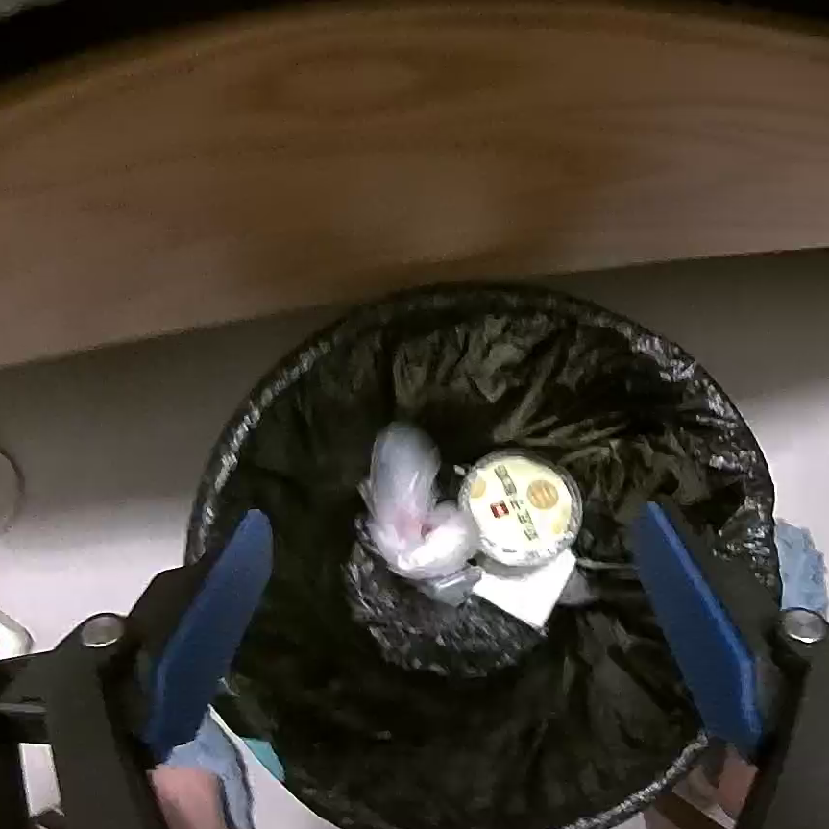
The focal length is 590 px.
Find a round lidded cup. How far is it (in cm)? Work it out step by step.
Pixel: (520, 508)
Edges: (476, 527), (574, 487)
Size in pixels = sqrt((574 - 476)^2 + (527 - 487)^2) = 106 px
Physical size: about 7.3 cm
Depth = focal length * physical size / size in pixels = 590 * 7.3 / 106 = 40.6 cm
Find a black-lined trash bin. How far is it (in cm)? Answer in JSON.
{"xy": [483, 782], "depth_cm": 25.5}
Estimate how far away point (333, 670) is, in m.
0.327
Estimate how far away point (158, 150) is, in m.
0.160
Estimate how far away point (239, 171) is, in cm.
18.1
